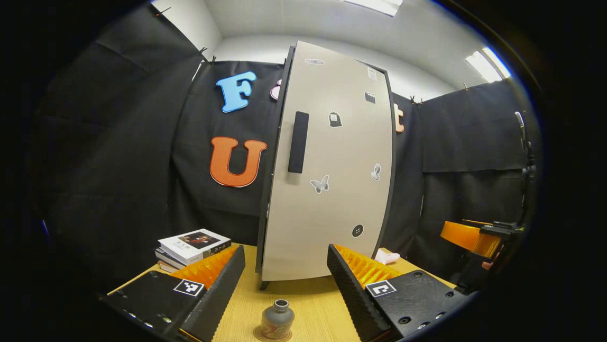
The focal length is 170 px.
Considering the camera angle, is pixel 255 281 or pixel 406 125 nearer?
pixel 255 281

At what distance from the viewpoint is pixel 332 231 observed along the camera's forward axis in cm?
39.9

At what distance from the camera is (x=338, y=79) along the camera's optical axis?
16.36 inches

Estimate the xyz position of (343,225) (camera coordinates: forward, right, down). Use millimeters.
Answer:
(410, 106, 160)

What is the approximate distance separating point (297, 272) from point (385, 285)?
380 mm

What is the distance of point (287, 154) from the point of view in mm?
362

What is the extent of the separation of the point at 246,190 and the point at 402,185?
0.969 meters

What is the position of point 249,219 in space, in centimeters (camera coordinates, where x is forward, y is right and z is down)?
(78.4, -26.6, 27.6)

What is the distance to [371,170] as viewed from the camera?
0.442m

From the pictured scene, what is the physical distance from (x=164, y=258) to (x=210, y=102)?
0.961 meters

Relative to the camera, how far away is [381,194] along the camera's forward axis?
0.457 metres

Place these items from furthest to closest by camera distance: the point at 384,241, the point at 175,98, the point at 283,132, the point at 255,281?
1. the point at 384,241
2. the point at 175,98
3. the point at 255,281
4. the point at 283,132

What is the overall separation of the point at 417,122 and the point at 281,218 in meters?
1.338

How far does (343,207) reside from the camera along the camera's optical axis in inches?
16.15

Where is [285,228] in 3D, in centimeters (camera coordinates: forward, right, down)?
(35.7, -3.9, 14.6)

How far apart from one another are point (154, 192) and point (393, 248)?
150.7 centimetres

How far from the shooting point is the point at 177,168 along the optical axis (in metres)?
0.723

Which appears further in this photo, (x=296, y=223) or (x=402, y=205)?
(x=402, y=205)

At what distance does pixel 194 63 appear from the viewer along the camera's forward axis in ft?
2.438

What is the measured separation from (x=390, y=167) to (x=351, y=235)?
25.5 centimetres

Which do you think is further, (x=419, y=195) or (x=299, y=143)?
(x=419, y=195)

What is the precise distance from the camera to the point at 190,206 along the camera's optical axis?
2.418 feet

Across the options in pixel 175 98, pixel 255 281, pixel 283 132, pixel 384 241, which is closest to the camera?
pixel 283 132
